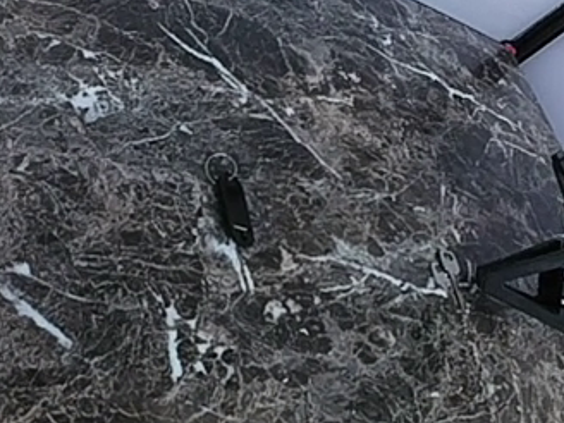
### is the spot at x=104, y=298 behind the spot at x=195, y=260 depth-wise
Nope

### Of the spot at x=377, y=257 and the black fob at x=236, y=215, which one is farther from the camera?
spot at x=377, y=257

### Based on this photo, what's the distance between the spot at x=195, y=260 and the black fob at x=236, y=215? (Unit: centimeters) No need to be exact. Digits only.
4

